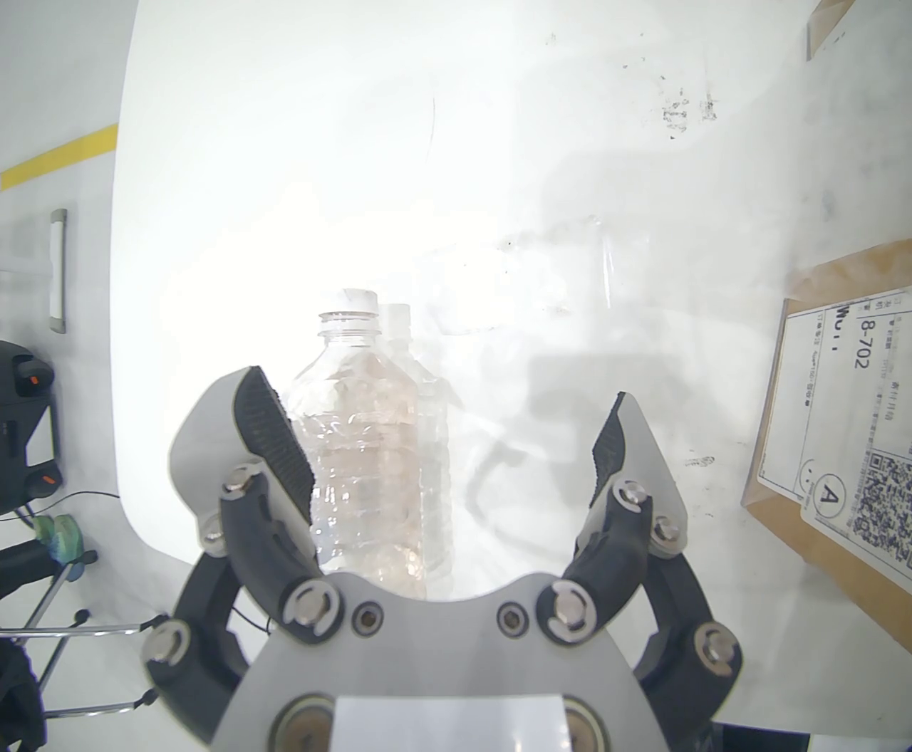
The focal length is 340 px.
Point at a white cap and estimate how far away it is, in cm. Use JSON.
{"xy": [343, 301], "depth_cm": 16.4}
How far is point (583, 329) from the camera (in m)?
0.172
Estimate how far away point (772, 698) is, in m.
0.160
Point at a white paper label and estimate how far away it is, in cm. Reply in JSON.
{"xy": [815, 450], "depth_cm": 12.3}
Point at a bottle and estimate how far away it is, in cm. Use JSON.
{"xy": [394, 317], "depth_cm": 20.0}
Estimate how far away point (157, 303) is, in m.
0.254
